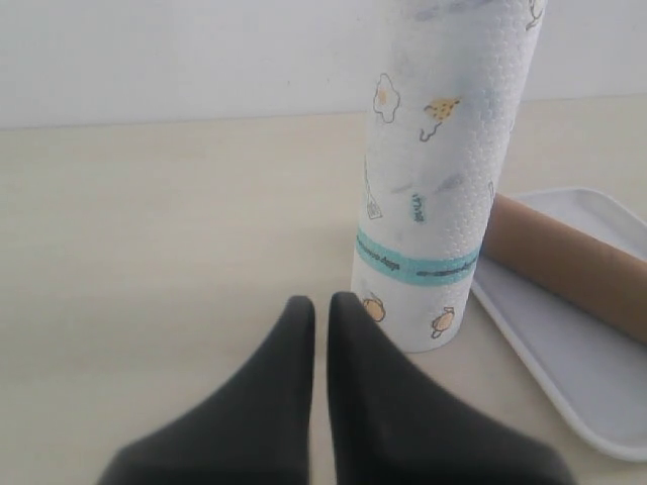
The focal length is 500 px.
The fingertips will meet the roll at (x=439, y=171) after a gripper-frame move of 6.1 centimetres to the right, 0.3 centimetres up and 15.6 centimetres forward.
With respect to the fingers, the tube at (x=567, y=264) is located on the right.
The approach depth from the fingertips to the tube at (x=567, y=264) is about 22.5 centimetres.
